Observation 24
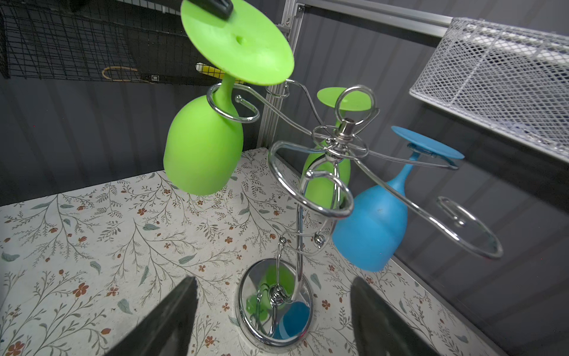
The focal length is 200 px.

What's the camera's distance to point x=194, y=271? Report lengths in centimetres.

38.7 centimetres

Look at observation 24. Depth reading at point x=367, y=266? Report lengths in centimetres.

27.5 centimetres

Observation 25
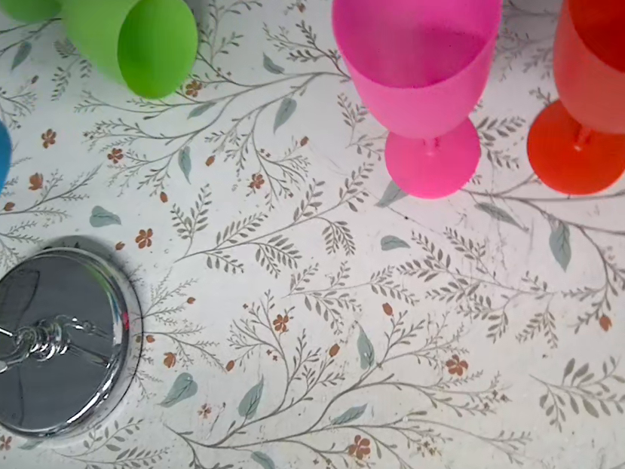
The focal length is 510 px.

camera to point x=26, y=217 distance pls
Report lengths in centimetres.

49.3 centimetres

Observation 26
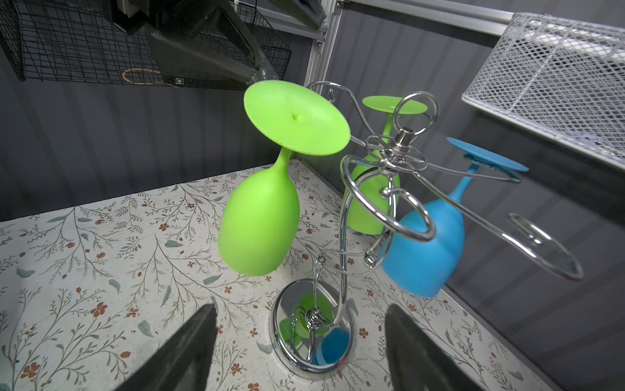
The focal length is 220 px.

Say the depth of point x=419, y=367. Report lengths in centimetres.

7.2 centimetres

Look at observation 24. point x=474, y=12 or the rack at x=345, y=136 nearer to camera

the rack at x=345, y=136

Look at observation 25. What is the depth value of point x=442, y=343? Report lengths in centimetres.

36.5 centimetres

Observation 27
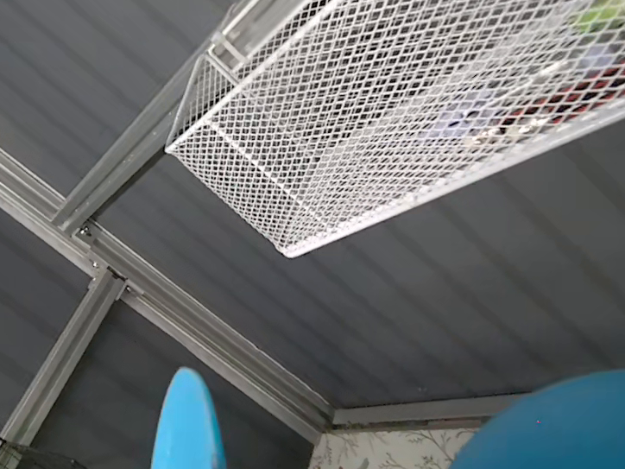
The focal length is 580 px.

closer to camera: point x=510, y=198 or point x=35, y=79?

point x=510, y=198

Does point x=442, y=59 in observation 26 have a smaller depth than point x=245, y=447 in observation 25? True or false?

false

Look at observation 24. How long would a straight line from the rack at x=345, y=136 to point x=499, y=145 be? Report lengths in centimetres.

38.5 centimetres

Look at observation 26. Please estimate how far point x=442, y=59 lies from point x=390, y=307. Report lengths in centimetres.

52.6 centimetres

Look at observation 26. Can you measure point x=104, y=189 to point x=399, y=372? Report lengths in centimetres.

65.6 centimetres

